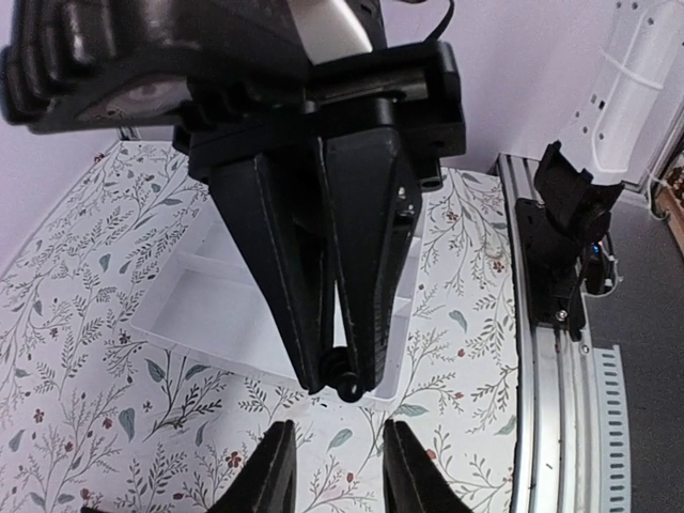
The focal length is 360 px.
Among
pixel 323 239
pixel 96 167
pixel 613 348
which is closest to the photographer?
pixel 323 239

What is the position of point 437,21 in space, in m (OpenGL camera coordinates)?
(0.134, 0.311, -0.415)

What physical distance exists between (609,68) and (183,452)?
48.9 centimetres

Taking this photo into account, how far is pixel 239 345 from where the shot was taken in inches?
13.38

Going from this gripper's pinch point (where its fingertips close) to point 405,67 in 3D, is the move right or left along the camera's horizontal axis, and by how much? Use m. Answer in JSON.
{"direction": "right", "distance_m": 0.019}

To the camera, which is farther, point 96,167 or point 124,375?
point 96,167

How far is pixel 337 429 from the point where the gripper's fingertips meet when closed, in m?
0.218

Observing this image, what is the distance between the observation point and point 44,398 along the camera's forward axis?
28.9 cm

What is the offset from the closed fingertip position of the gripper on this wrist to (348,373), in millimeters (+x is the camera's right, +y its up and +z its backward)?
(3, 14, -15)

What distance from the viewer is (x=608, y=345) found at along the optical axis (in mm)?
317

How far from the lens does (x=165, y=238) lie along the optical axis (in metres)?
0.437

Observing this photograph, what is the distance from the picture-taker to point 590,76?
0.411 m

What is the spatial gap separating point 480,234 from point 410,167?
342mm

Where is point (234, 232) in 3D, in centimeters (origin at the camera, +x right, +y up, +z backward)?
(-3.2, 0.6, -10.9)

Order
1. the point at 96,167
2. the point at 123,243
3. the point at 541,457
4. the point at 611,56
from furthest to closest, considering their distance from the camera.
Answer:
1. the point at 96,167
2. the point at 123,243
3. the point at 541,457
4. the point at 611,56

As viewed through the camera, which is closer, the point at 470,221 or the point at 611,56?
the point at 611,56

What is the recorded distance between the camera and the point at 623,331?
1.069ft

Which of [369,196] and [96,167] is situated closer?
[369,196]

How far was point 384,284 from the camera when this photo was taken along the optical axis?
10.8 centimetres

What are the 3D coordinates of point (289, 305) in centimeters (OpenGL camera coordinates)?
(-1.5, -1.6, -10.8)

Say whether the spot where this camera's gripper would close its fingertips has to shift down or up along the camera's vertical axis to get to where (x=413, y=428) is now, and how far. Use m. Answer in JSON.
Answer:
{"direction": "down", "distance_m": 0.100}

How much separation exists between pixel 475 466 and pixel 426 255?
234 mm

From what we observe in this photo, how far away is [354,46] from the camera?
3.83 inches

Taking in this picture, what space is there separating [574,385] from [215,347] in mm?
361

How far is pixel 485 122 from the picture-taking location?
50.9 cm

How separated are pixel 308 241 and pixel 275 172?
0.027m

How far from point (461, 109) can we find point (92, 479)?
1.308ft
